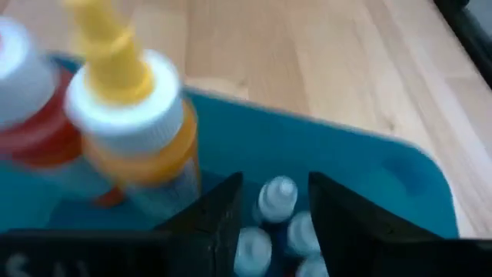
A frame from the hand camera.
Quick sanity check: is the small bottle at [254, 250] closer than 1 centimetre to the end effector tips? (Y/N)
N

